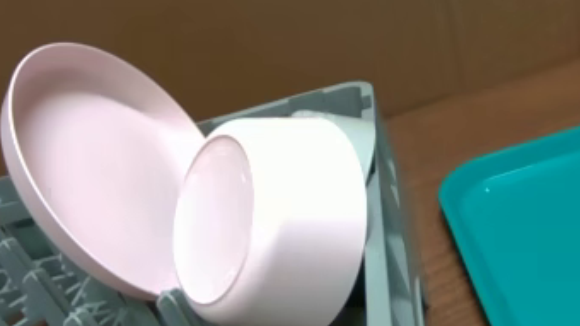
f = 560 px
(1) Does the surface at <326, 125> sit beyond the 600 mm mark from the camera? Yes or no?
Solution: No.
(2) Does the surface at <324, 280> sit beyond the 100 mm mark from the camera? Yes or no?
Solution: Yes.
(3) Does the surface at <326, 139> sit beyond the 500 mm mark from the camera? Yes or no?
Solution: No.
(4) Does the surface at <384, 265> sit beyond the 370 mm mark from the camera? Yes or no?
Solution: No.
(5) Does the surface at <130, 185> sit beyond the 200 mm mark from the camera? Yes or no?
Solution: Yes.
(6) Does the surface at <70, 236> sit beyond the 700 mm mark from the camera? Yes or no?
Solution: No.
